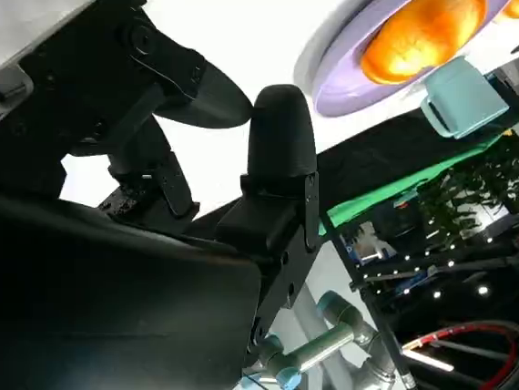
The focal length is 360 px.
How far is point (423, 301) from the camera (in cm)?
478.4
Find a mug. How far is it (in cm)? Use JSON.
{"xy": [460, 99], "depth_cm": 48.1}
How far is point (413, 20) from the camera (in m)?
0.256
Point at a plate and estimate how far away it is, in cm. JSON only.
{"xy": [338, 89], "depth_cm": 35.6}
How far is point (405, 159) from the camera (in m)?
0.955
